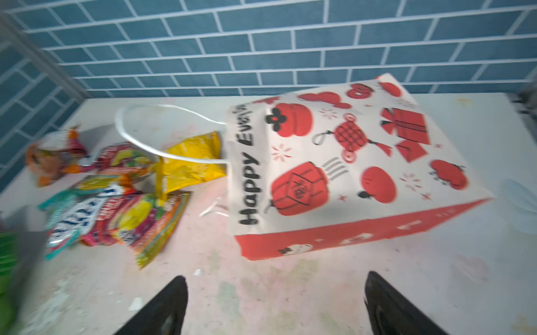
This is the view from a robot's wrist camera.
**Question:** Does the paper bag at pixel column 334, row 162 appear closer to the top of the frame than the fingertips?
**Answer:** Yes.

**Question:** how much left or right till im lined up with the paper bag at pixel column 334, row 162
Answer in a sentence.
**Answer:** The side-to-side move that centers the gripper on the paper bag at pixel column 334, row 162 is 6.9 centimetres right.

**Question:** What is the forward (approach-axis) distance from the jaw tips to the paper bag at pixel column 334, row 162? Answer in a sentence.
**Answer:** The paper bag at pixel column 334, row 162 lies ahead of the gripper tips, along the gripper axis, by 12.7 centimetres.

